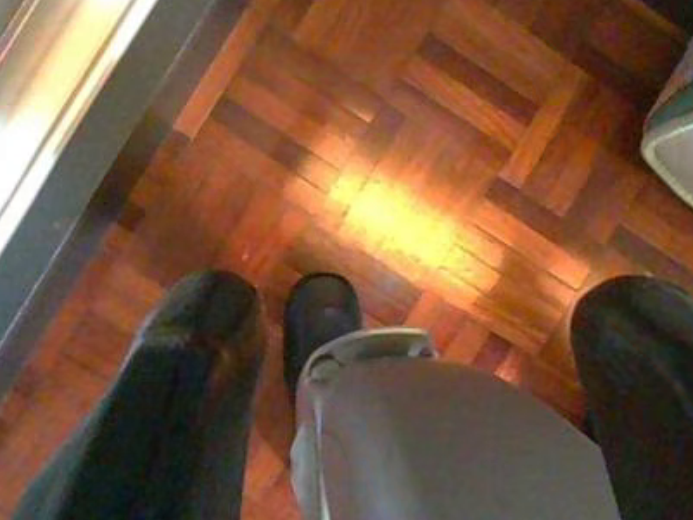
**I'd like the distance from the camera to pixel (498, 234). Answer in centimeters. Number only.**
63.8

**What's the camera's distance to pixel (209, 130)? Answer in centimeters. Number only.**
61.6

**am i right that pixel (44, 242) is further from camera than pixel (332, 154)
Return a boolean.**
False

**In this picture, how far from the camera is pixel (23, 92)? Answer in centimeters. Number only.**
48.1

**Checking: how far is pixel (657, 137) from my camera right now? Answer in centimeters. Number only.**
56.3

